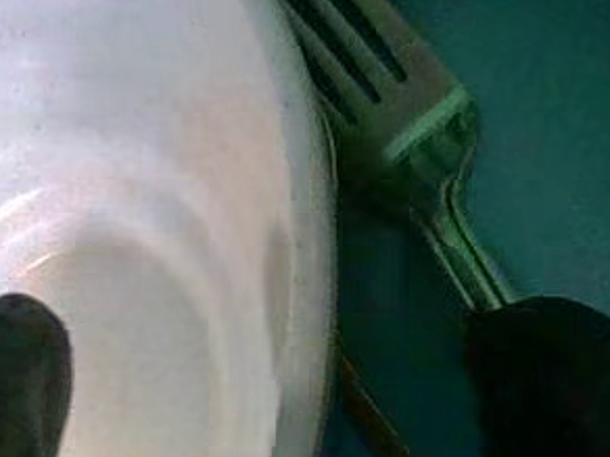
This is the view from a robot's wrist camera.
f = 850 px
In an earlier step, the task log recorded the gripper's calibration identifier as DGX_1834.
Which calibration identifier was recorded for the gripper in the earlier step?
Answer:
The calibration identifier recorded for the gripper was DGX_1834.
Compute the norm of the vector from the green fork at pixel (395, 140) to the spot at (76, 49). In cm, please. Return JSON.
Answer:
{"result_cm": 5.9}
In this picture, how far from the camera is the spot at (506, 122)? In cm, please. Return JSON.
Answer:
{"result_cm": 12.3}
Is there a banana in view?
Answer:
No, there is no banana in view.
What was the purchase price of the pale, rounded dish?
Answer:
The price of the dish cannot be determined from the photo.
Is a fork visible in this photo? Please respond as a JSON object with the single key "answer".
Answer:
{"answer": "yes"}
